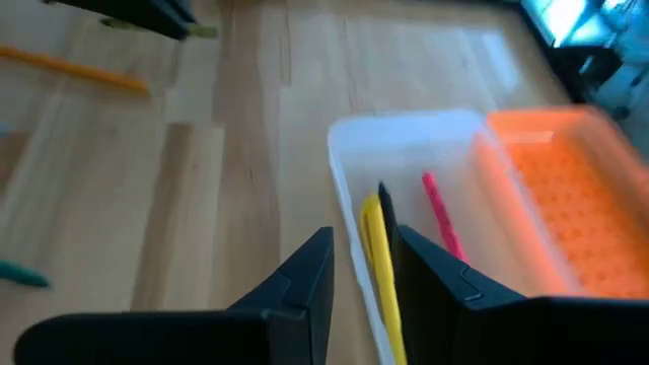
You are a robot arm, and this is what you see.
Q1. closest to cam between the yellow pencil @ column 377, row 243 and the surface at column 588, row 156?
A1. The yellow pencil @ column 377, row 243

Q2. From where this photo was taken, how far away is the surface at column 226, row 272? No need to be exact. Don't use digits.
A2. Twenty-one centimetres

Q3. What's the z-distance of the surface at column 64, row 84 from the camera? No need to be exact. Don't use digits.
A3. Twenty-six centimetres

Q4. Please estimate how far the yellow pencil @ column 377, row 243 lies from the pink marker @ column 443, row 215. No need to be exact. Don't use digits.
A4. Six centimetres

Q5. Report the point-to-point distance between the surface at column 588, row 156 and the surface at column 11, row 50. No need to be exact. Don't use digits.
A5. Fifty-one centimetres

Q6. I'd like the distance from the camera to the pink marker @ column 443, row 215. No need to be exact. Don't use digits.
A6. Twenty-four centimetres

